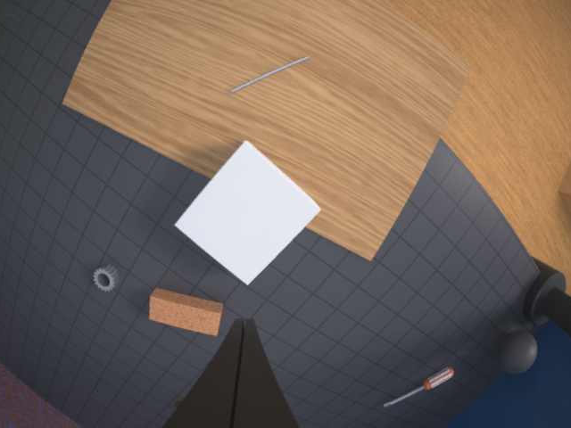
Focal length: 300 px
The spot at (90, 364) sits 316mm from the camera.
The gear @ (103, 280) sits 280mm from the camera.
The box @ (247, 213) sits 237mm from the camera.
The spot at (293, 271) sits 292mm from the camera.
